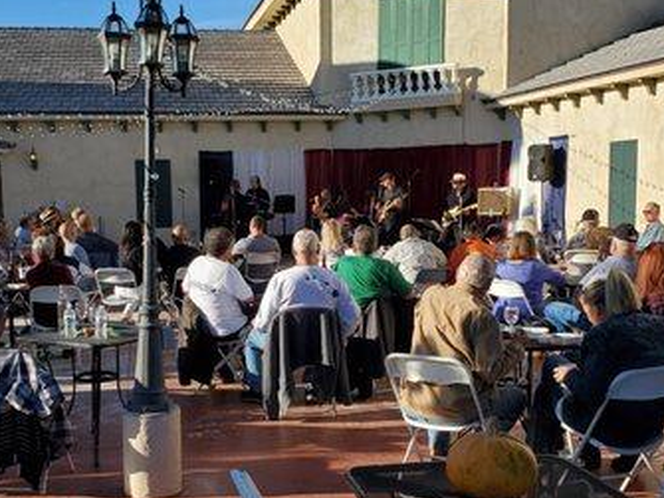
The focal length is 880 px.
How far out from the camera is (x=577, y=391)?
448 cm

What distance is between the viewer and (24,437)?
4585 mm

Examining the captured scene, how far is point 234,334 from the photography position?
6.79m

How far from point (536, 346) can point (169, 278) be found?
5204mm

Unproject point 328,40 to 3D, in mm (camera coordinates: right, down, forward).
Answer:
(-92, -4219, 17922)

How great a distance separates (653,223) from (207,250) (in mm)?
5311

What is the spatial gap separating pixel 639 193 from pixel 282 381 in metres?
7.57

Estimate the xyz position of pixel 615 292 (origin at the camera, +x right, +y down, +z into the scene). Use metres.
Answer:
(1.38, 0.21, 4.42)

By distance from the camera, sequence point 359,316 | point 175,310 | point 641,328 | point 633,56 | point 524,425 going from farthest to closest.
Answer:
point 633,56 → point 175,310 → point 359,316 → point 524,425 → point 641,328

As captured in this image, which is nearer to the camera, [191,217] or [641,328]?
[641,328]

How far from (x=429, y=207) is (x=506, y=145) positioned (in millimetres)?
1922

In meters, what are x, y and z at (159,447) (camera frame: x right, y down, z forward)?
(-0.91, 1.05, 4.58)

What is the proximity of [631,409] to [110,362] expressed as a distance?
16.9ft

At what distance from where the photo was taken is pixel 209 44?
20101 millimetres

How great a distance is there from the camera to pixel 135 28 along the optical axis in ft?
16.6

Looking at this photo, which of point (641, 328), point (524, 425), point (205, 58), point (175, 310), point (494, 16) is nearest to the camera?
point (641, 328)

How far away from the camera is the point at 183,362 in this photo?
6.81 meters

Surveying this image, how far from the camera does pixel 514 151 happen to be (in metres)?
15.6

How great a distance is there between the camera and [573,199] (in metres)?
13.6

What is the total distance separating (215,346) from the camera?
22.4 ft

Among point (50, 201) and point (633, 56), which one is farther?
point (50, 201)

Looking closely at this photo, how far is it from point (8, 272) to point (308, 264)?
4589 millimetres

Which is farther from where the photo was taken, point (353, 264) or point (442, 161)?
point (442, 161)
